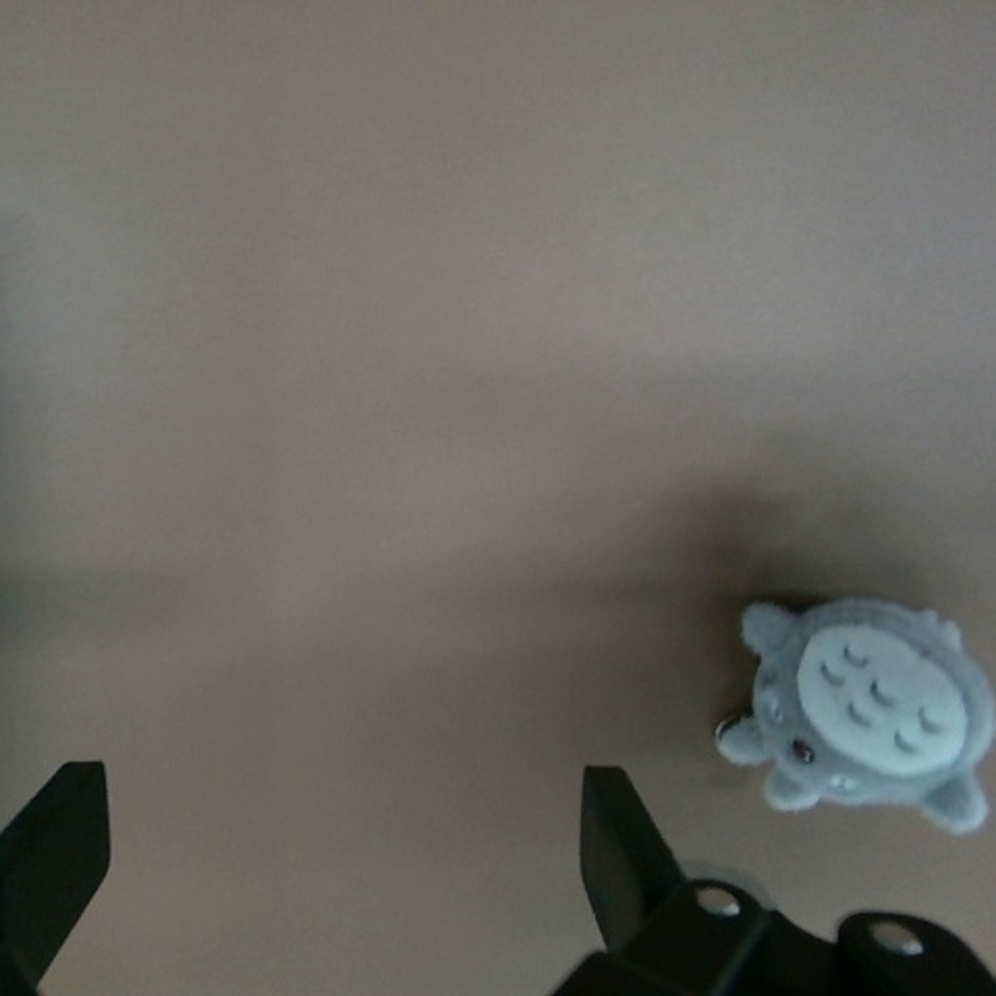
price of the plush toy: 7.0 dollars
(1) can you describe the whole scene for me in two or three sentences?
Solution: a small gray plush toy with a pale oval belly lies on a plain brownish surface at the lower right. black gripper fingers poke in from the bottom of the view, and the rest of the surface is empty apart from some soft shadows.
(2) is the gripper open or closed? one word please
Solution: open
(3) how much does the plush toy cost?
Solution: 7.0 dollars
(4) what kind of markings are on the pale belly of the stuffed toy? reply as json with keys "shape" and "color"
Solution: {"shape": "small curved arcs", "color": "gray"}
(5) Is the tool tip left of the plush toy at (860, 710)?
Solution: yes
